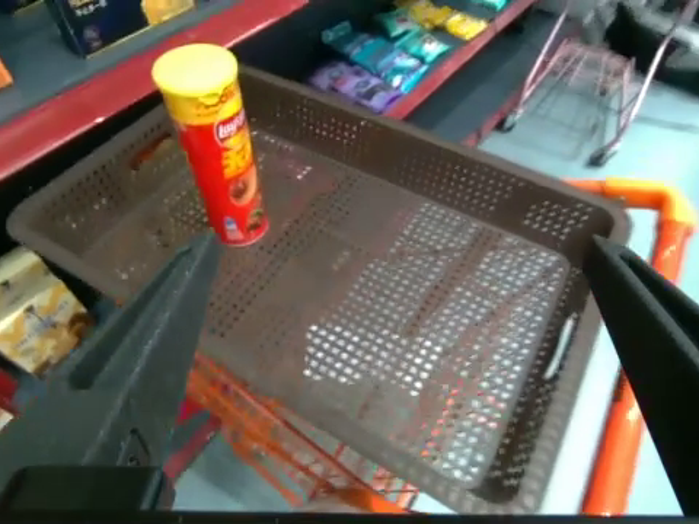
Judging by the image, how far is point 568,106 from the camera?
5.810 ft

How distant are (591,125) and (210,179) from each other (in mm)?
1679

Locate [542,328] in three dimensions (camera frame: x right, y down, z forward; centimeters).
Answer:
(19.7, 6.8, 48.3)

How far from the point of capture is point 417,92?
1131mm

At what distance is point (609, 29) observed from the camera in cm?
197.4

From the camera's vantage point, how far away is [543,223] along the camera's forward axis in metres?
0.524

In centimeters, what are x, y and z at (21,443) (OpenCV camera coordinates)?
(-4.6, 2.5, 6.8)

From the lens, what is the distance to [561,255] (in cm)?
53.2

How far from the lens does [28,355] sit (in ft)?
2.306

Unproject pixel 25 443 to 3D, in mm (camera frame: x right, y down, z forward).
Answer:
(-45, 25, 68)

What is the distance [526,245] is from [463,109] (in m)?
1.159

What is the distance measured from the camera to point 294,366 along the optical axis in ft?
1.530

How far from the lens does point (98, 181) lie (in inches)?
21.23

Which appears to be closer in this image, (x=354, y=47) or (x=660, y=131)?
(x=354, y=47)

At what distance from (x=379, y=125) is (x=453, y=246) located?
6.59 inches

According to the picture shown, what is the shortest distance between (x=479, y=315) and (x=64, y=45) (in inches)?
21.46

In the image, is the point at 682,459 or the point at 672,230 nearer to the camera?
the point at 682,459

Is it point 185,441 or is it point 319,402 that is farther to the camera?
point 185,441

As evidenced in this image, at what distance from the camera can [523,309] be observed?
497 millimetres

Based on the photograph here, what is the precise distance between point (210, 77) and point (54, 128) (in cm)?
22.1

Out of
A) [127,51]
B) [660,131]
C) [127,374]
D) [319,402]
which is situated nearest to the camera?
[127,374]

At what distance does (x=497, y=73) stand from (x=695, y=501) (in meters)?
1.832

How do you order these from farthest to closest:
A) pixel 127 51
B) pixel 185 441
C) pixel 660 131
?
pixel 660 131 > pixel 185 441 > pixel 127 51
